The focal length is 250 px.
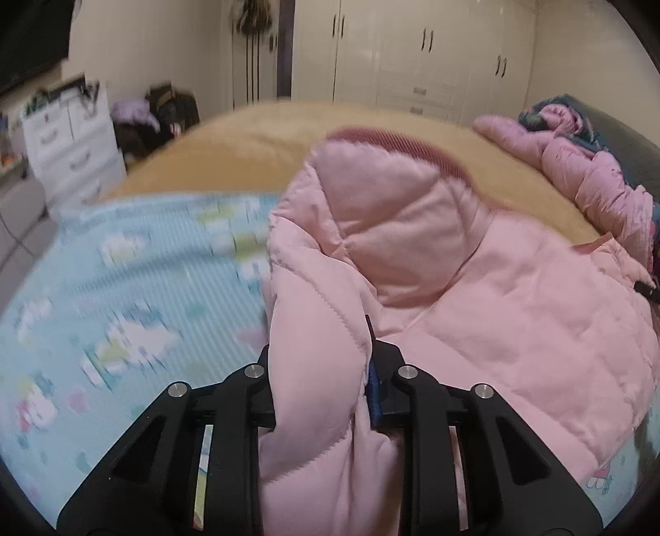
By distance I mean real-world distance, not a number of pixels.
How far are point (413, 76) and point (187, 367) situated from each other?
259.0 cm

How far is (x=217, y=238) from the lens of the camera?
31.2cm

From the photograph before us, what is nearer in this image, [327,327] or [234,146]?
[327,327]

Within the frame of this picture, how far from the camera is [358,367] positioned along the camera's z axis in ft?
0.27

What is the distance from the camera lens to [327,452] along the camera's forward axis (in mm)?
70

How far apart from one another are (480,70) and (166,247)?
2.82 m

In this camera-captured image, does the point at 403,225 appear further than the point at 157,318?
No

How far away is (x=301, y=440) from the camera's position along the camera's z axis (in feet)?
0.21

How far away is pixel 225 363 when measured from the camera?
20.5cm

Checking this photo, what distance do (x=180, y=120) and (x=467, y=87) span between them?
2.55 meters

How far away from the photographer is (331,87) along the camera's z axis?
1953mm

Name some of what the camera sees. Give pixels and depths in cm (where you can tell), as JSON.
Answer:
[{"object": "pink quilted jacket", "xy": [474, 289]}, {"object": "tan bedspread", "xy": [256, 149], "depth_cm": 59.9}, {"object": "light blue cartoon-print sheet", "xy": [124, 297], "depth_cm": 23.5}, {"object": "pink duvet", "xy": [586, 173]}]

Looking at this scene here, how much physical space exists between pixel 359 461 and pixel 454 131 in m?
1.43

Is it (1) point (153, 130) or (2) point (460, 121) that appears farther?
(2) point (460, 121)

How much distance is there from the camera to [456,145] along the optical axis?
86.6 cm

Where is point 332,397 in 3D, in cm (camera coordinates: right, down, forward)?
(0.1, 4.3, 7.4)

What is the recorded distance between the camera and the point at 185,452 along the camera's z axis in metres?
0.05

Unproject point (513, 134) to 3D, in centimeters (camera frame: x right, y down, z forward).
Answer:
(97.6, -68.4, 95.7)
